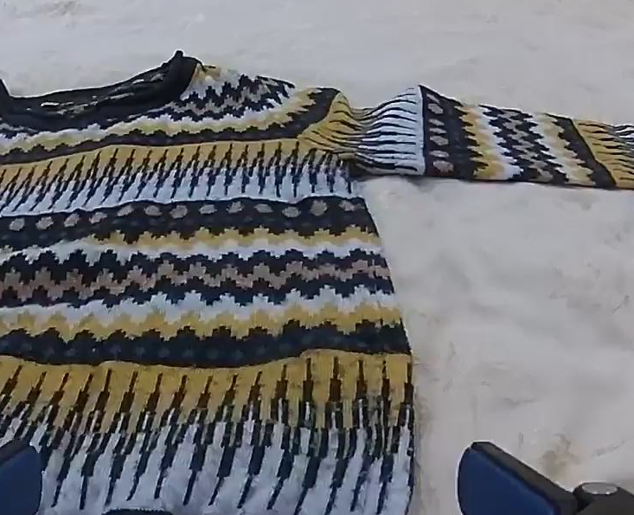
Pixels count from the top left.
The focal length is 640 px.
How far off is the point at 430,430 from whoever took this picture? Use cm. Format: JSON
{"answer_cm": 25.3}
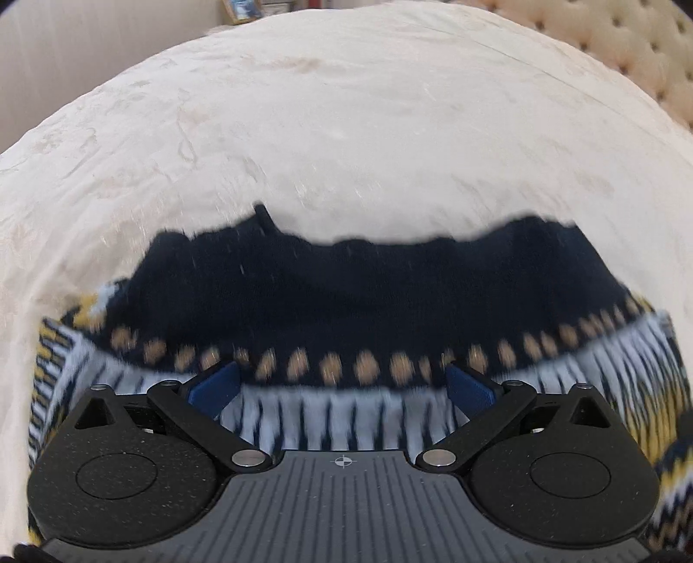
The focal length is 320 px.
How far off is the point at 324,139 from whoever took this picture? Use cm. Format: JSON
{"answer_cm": 23.2}
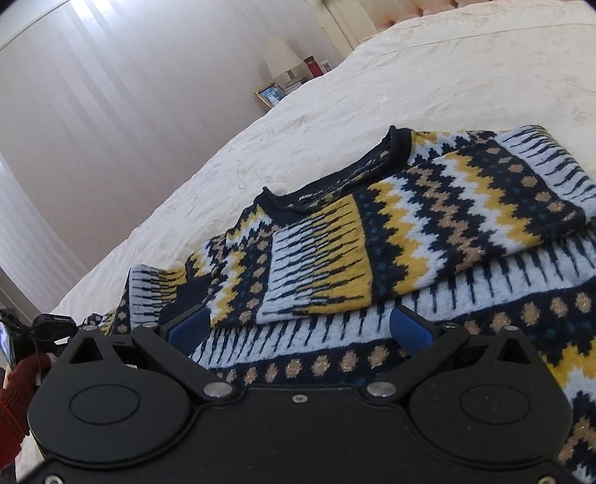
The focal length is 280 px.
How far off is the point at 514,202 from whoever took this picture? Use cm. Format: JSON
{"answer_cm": 14.4}
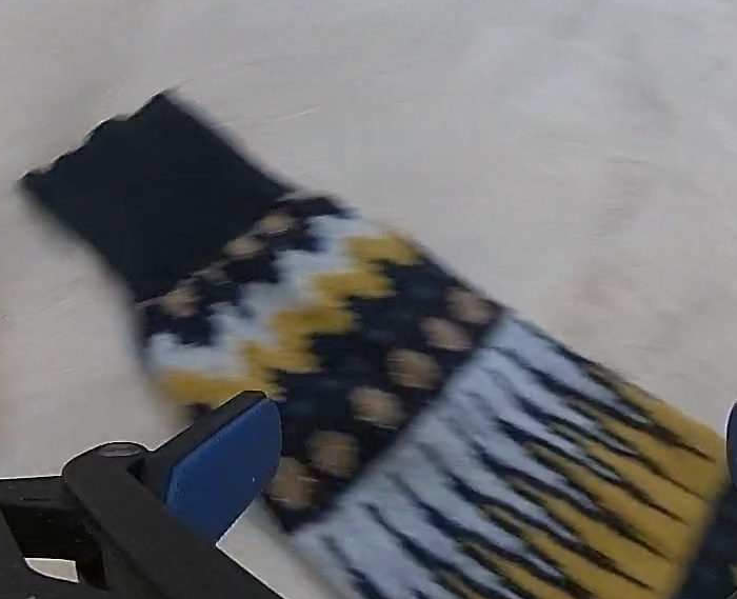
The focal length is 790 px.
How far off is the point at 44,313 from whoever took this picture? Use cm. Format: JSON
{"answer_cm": 21.5}
